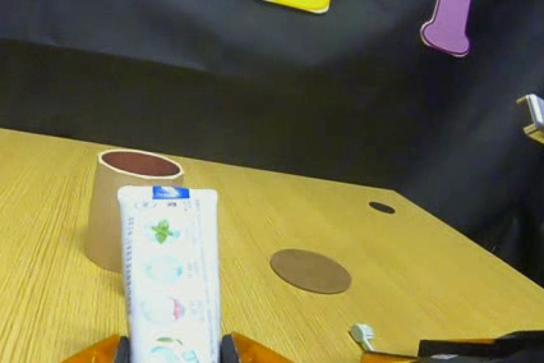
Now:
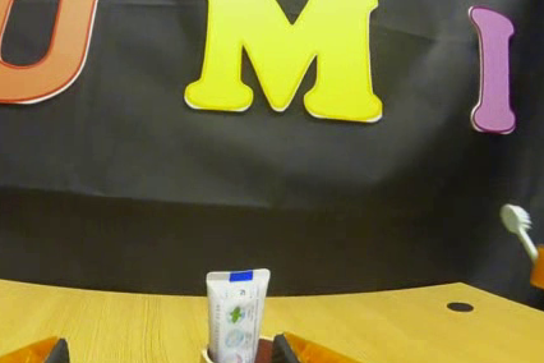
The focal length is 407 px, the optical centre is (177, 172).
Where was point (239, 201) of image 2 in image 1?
[178, 65]
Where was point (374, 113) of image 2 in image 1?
[321, 5]
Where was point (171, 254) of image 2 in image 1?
[112, 101]
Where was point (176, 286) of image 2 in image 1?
[112, 133]
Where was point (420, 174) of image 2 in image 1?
[358, 71]
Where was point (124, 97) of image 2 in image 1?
out of view
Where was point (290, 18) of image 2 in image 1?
out of view
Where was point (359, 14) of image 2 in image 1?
out of view
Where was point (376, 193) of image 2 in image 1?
[310, 79]
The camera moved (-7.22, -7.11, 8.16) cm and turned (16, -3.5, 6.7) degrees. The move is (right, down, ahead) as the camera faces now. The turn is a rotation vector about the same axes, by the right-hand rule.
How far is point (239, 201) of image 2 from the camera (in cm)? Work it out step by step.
Match in image 1: (178, 65)
Lens distortion: too large to triangulate
Estimated depth ≈ 68.3 cm
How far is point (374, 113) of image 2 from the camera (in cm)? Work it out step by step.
Match in image 1: (321, 5)
Lens distortion: too large to triangulate
Estimated depth ≈ 68.6 cm
